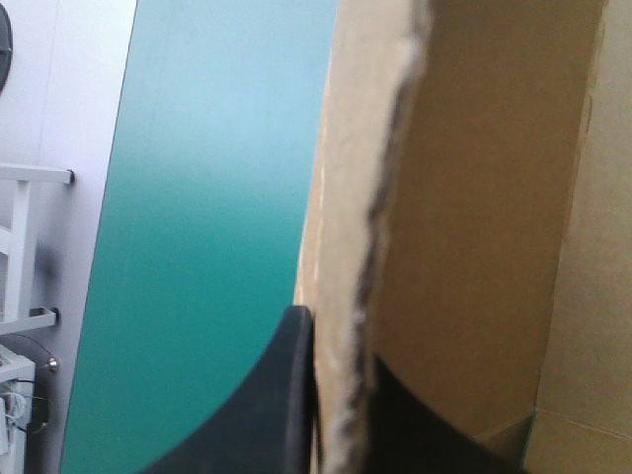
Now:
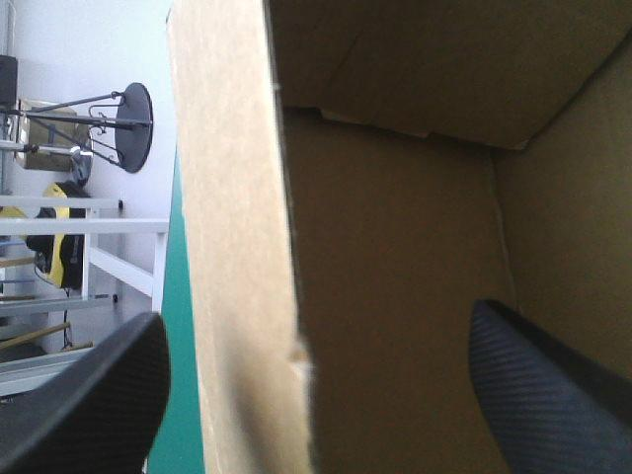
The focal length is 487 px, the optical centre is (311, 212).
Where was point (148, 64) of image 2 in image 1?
out of view
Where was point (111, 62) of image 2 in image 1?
out of view
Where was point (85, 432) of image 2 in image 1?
on the gripper
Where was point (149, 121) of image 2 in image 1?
[12, 50]
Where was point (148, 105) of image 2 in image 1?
[11, 30]
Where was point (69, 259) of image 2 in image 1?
out of view
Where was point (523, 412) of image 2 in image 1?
on the gripper
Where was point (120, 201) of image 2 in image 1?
out of view
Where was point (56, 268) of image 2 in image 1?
out of view
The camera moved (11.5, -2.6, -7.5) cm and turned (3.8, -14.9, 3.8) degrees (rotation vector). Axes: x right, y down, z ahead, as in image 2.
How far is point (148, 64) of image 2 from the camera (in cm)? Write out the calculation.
Match in image 1: out of view, so can't triangulate
Depth by eye ≈ 320.0 cm
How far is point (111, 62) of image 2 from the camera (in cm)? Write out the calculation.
Match in image 1: out of view, so can't triangulate
Depth by eye ≈ 359.9 cm
